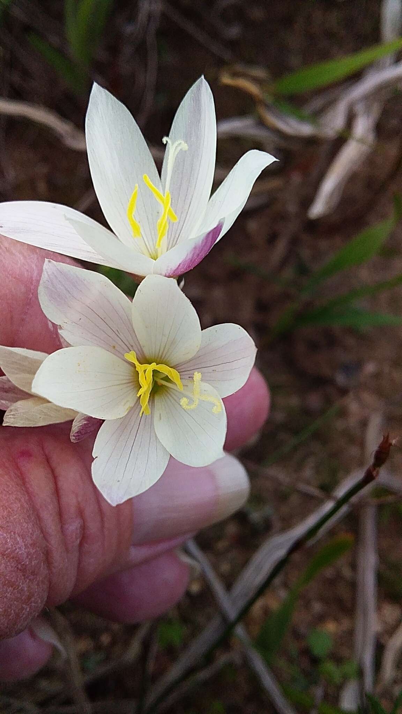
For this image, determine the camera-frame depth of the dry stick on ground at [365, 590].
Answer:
8.6in.
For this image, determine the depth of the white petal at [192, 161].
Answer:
5.5in.
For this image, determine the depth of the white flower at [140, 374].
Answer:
5.2in.
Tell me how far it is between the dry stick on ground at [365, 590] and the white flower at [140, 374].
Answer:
4.7in.
